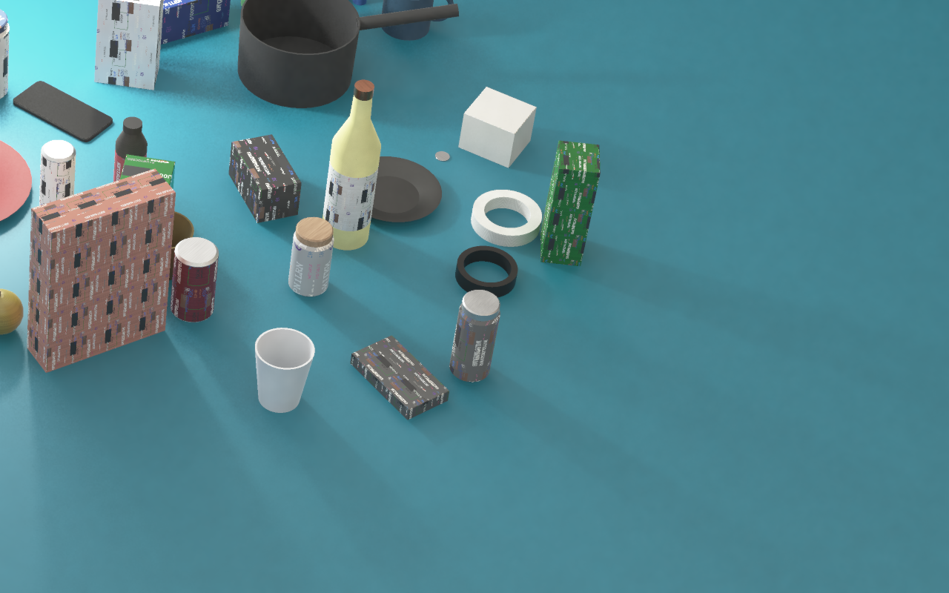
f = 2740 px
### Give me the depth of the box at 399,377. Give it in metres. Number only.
4.11

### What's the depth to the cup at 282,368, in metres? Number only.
3.97

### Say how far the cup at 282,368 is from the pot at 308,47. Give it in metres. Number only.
0.90

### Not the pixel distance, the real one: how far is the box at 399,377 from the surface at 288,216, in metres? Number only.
0.41

